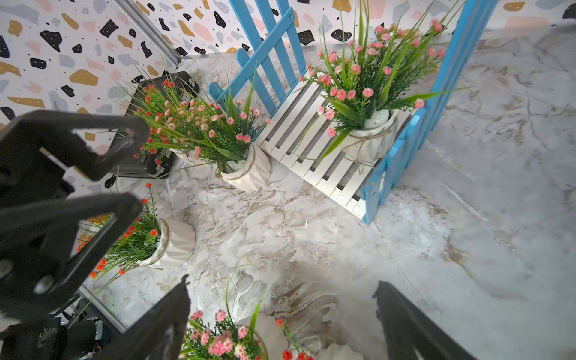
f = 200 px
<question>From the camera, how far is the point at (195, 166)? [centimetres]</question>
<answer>approximately 52.0 centimetres</answer>
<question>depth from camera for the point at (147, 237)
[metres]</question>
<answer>approximately 0.349 metres</answer>
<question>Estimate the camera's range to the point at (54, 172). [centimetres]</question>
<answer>approximately 16.2 centimetres</answer>
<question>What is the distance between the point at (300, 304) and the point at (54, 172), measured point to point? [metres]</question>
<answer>approximately 0.330 metres</answer>
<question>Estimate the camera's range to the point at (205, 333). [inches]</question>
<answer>approximately 8.6 inches</answer>
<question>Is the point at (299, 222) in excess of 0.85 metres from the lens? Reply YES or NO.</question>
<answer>NO</answer>
